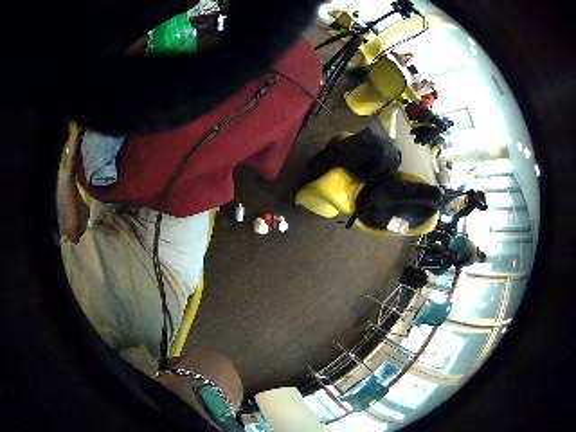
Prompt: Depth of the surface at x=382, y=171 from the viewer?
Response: 0.623m

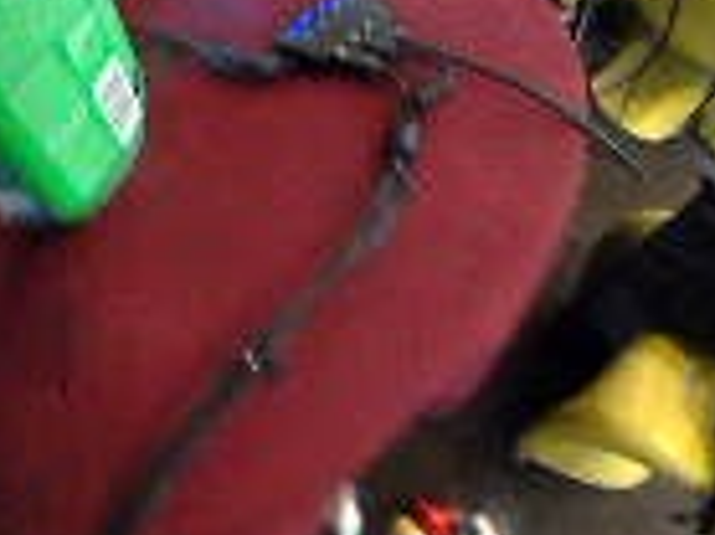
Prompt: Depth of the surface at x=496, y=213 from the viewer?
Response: 0.187m

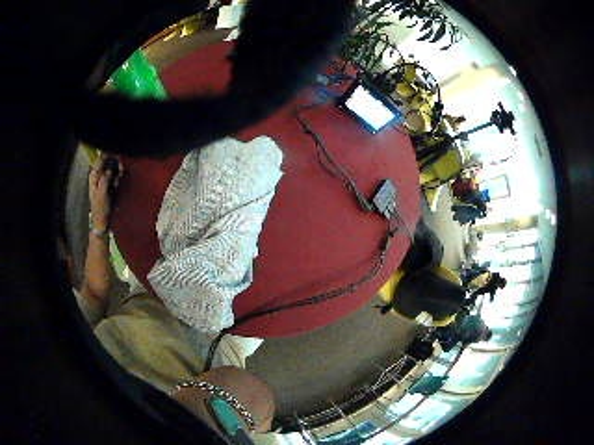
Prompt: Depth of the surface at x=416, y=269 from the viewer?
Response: 0.593m

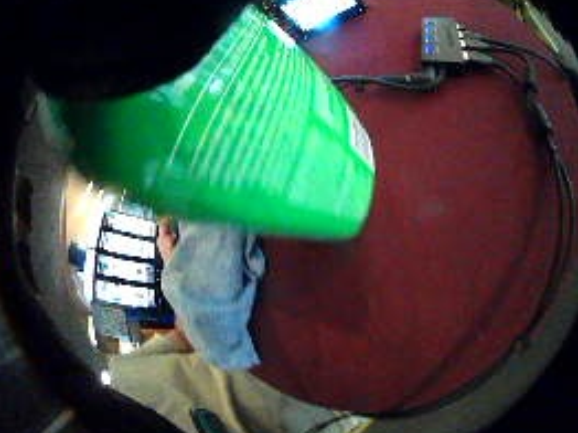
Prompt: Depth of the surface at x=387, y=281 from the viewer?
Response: 0.090m

